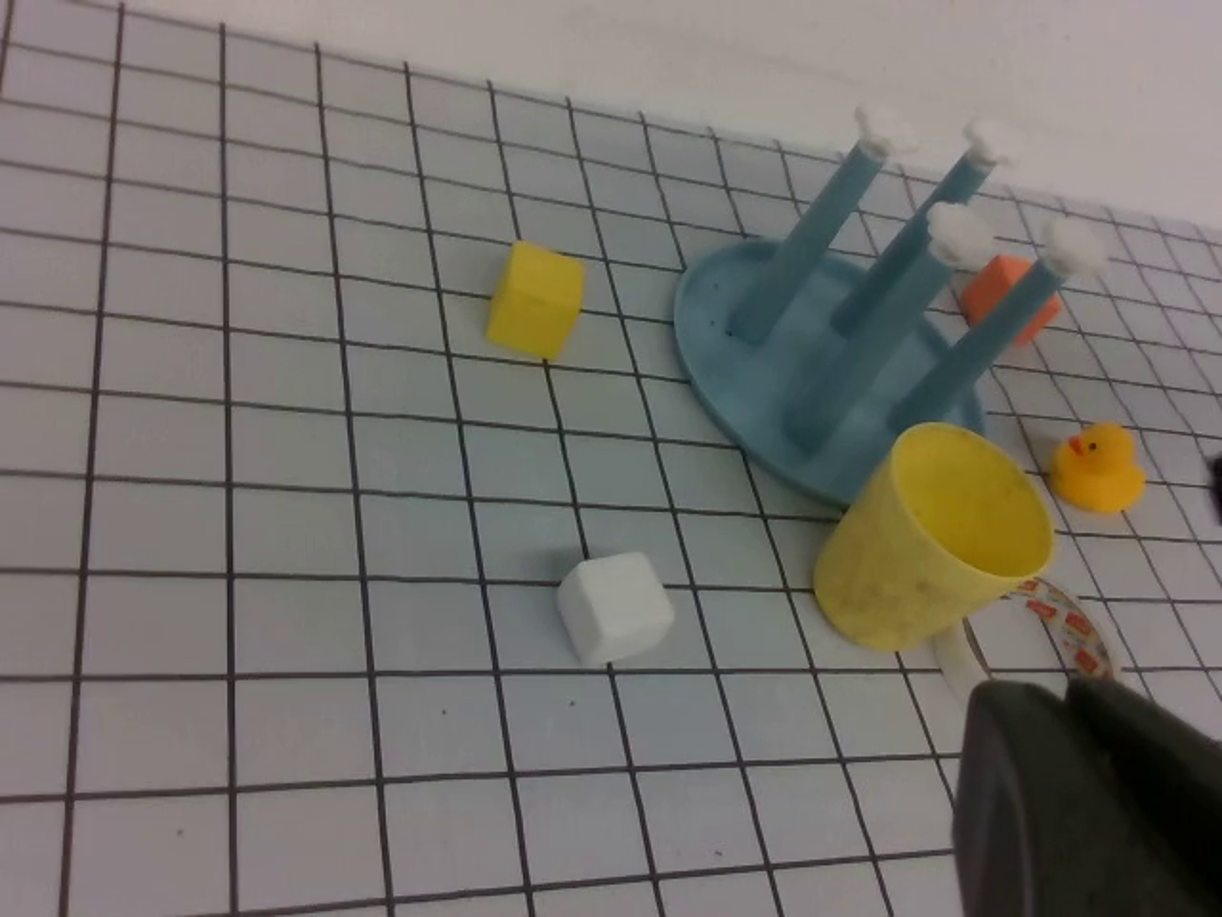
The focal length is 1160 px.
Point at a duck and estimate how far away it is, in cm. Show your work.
Position in the image: (1096, 472)
Edges: (1079, 437), (1117, 512)
Size in the image = sqrt((1117 - 1079)^2 + (512 - 437)^2) = 84 px
Real size ≈ 5.0 cm
Depth = focal length * real size / size in the image = 1160 * 5.0 / 84 = 69.0 cm
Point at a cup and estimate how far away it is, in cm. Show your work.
Position in the image: (969, 507)
Edges: (815, 594), (1023, 472)
Size in the image = sqrt((1023 - 815)^2 + (594 - 472)^2) = 241 px
Real size ≈ 11.2 cm
Depth = focal length * real size / size in the image = 1160 * 11.2 / 241 = 53.9 cm
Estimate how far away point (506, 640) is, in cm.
49.3
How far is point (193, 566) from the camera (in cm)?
45.8
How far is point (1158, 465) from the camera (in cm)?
76.2
